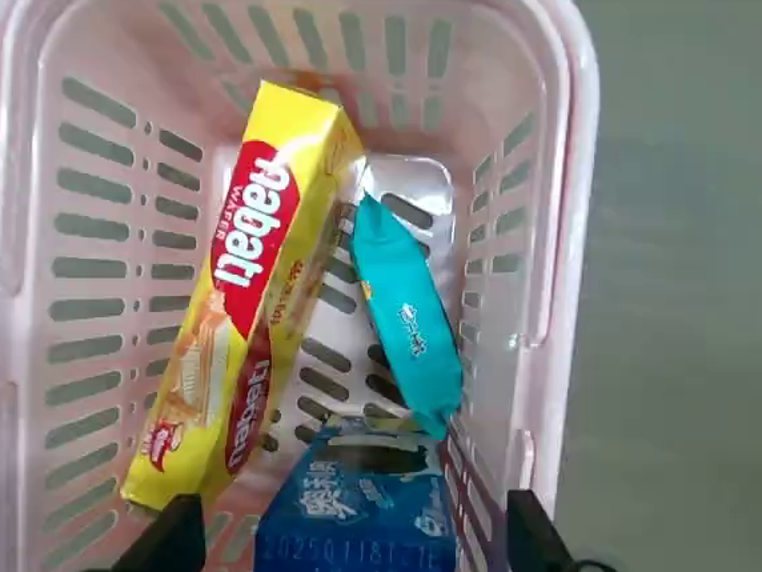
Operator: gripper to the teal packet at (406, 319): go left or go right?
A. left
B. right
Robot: B.
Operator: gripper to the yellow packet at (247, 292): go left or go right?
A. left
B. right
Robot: A.
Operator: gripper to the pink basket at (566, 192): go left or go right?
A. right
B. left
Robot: A.
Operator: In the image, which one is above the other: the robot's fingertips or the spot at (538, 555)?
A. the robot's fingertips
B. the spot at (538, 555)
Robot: A.
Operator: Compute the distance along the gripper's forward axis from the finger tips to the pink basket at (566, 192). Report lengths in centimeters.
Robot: 1.3 cm
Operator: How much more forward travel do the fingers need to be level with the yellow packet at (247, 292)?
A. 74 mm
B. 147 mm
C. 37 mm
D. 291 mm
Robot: A.
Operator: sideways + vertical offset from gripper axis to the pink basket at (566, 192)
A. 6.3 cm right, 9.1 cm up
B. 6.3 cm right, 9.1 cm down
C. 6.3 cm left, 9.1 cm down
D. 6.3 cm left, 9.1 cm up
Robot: A.
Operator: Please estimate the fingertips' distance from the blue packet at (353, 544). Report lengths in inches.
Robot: 0.6 in
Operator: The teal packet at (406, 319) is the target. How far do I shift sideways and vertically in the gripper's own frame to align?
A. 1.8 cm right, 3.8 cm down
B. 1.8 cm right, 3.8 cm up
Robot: B.
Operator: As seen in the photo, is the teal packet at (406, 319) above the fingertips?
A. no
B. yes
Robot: B.
